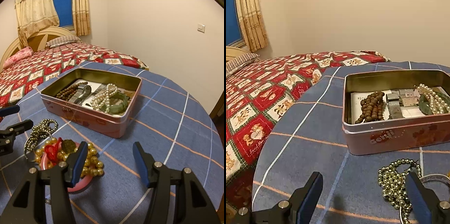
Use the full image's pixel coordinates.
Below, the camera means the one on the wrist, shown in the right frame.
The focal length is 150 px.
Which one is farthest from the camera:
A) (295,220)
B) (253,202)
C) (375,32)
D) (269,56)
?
(269,56)

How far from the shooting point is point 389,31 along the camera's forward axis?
1204 mm

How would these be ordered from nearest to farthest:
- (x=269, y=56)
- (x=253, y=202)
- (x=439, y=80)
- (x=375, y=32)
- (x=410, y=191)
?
1. (x=410, y=191)
2. (x=253, y=202)
3. (x=439, y=80)
4. (x=375, y=32)
5. (x=269, y=56)

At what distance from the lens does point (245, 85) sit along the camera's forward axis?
649 mm

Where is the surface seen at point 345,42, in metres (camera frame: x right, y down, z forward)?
(0.059, -0.790, 1.587)

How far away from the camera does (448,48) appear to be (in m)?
0.924

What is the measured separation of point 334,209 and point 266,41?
233.8 cm

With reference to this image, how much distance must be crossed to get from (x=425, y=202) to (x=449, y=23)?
1356 millimetres

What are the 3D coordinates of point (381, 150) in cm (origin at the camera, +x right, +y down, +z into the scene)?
(5.1, 4.5, 16.8)

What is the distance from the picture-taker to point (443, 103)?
186mm

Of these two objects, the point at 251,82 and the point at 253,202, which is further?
the point at 251,82

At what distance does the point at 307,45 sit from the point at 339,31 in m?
0.607

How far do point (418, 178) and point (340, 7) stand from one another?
5.722 ft

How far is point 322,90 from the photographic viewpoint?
0.321 meters

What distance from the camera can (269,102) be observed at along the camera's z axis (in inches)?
13.96

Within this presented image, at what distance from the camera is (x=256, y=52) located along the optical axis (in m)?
1.843

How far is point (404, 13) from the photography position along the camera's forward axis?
3.307 ft

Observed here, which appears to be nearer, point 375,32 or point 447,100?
point 447,100

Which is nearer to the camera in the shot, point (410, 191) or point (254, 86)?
point (410, 191)

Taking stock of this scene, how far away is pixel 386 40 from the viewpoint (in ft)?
4.180

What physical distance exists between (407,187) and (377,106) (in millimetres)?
146

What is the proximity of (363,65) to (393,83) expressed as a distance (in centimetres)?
13.2

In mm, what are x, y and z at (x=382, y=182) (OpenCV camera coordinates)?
(44, 72, 135)
